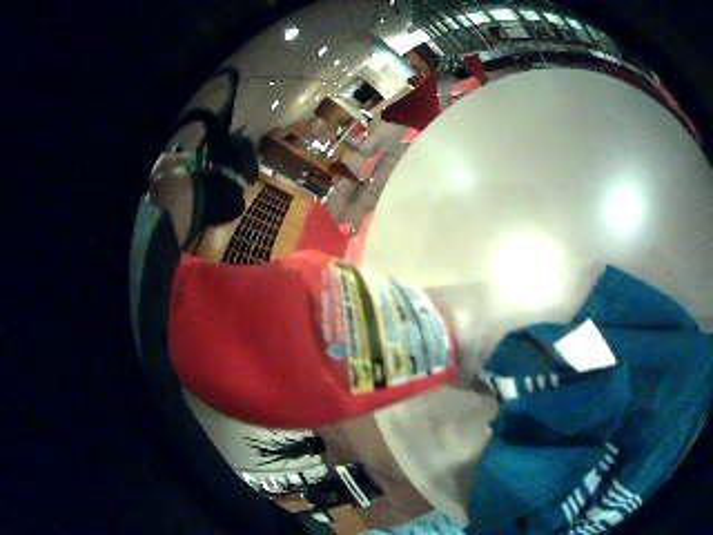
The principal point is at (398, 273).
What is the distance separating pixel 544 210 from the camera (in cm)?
11.5

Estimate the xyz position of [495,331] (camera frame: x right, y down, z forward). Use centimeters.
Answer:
(8.8, 5.3, 13.5)

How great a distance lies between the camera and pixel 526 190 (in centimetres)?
13.0

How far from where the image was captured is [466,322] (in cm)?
16.1

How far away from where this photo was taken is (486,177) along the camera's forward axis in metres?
0.17

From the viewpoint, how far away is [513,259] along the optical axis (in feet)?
0.44

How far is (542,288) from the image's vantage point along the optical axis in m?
0.11

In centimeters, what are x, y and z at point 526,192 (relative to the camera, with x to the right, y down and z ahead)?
(12.7, -8.0, 12.9)

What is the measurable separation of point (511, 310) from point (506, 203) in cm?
10.7

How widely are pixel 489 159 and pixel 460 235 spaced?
10.8cm

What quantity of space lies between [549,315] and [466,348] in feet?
0.28

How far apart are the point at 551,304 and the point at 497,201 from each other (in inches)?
4.54

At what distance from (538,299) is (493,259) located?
0.188 ft

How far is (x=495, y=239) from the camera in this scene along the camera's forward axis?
0.15 m

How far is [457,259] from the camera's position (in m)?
0.19

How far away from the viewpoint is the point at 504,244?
145 millimetres

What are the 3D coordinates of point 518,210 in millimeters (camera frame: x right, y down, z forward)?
(117, -62, 136)

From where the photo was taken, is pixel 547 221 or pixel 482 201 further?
pixel 482 201

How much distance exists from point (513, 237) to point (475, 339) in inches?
4.13
